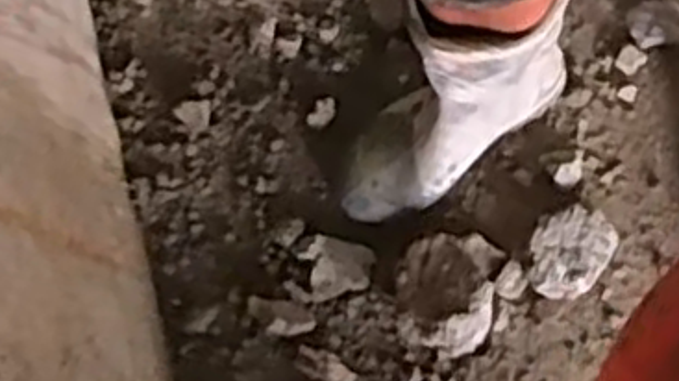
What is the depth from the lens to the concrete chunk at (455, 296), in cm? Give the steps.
Edges: (448, 233), (448, 359)
Actual size across the view ≈ 12.7 cm
Size in the image = 359 − 233 = 126 px
Focal length ≈ 1130 px
Distance = focal length × actual size ÷ size in the image = 1130 × 12.7 ÷ 126 = 113.9 cm
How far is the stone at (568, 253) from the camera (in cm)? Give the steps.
Edges: (573, 204), (573, 300)
Actual size across the view ≈ 9.9 cm
Size in the image = 300 − 204 = 96 px
Distance = focal length × actual size ÷ size in the image = 1130 × 9.9 ÷ 96 = 116.5 cm
